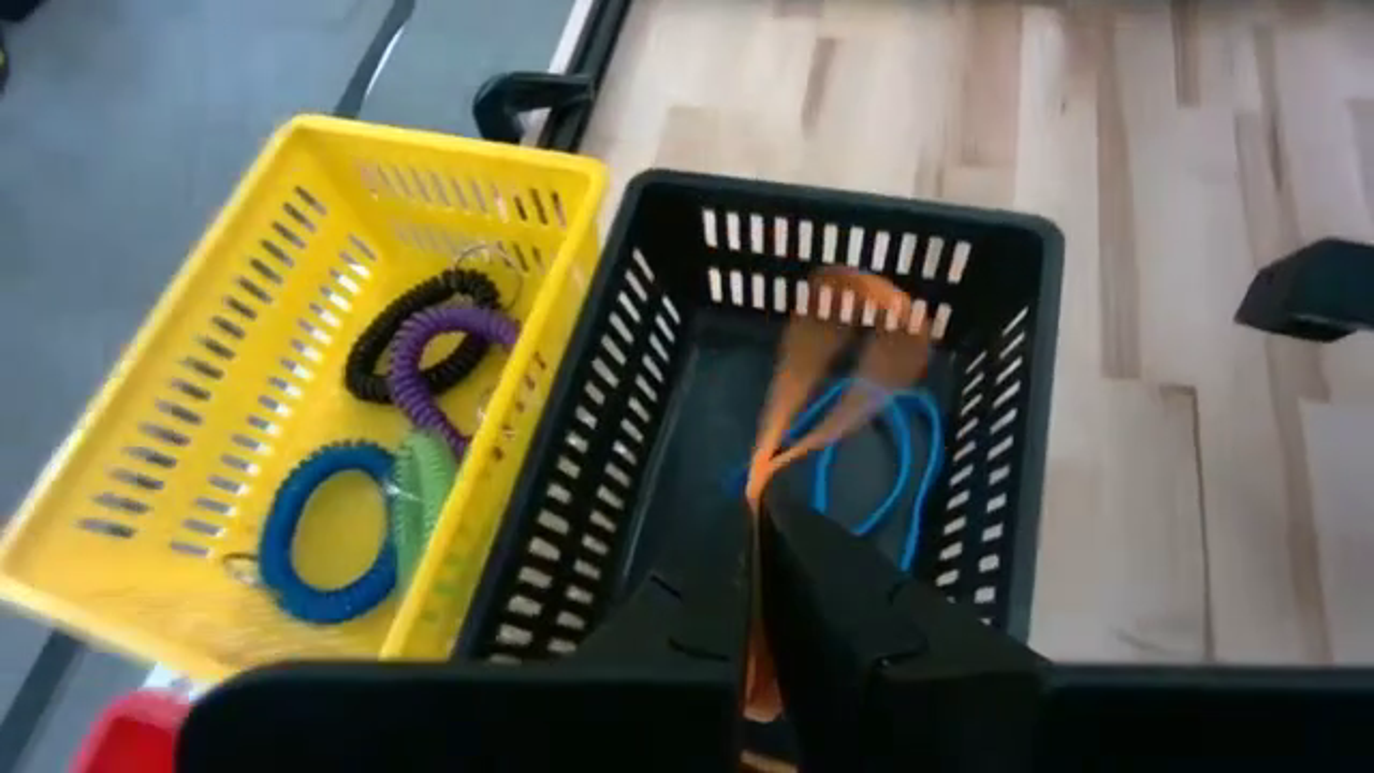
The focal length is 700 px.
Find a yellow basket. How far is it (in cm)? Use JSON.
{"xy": [366, 205], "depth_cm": 23.8}
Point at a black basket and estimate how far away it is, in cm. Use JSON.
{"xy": [722, 239], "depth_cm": 20.7}
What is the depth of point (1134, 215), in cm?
37.9
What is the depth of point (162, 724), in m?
0.150
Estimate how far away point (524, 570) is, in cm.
16.8
